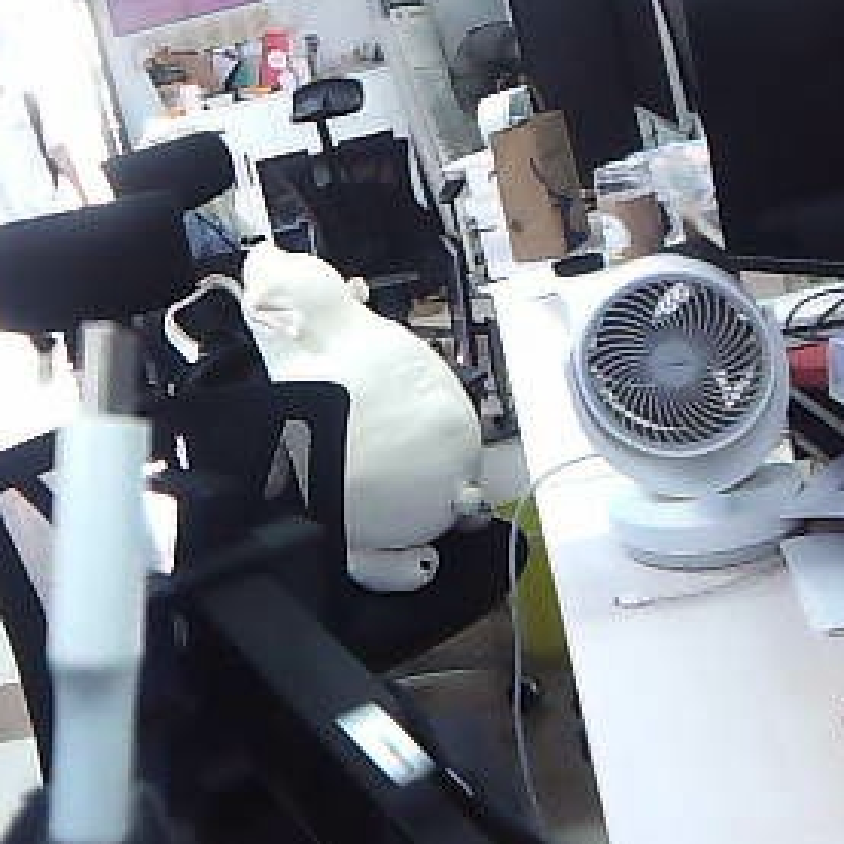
Input: Pushing it toward the image centre, which direction does the desk fan go: right or left?
Output: left
Input: To move the desk fan to the centre of the picture, should it be slid left or right?
Output: left
